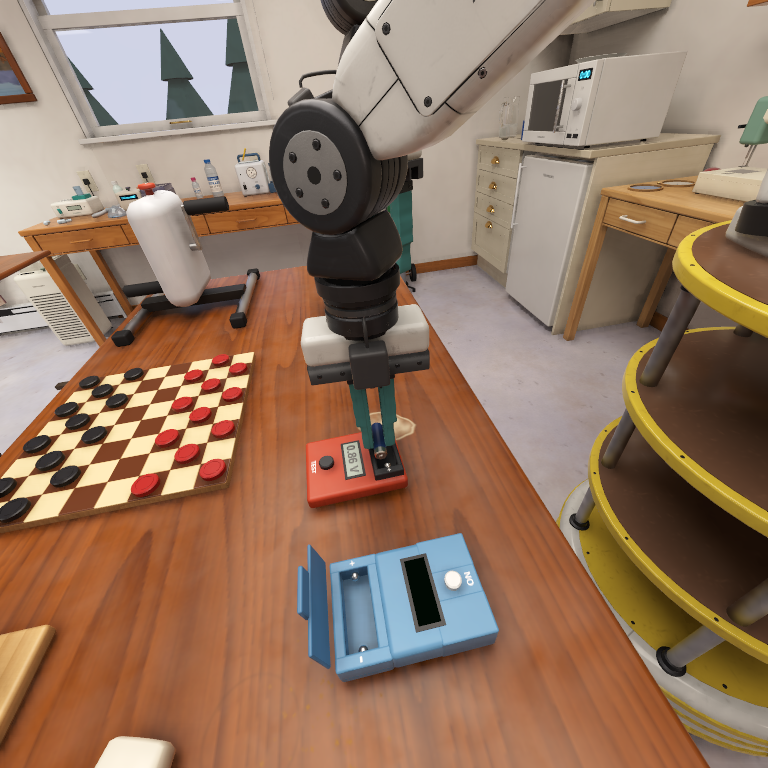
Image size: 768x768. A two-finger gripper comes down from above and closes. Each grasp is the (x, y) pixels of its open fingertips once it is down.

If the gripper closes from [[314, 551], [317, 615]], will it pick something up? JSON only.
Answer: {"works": false, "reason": "finger_hits_object"}

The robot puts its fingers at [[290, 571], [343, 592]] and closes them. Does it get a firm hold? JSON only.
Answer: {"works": true}

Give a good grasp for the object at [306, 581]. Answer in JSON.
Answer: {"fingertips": [[291, 610], [335, 599]]}

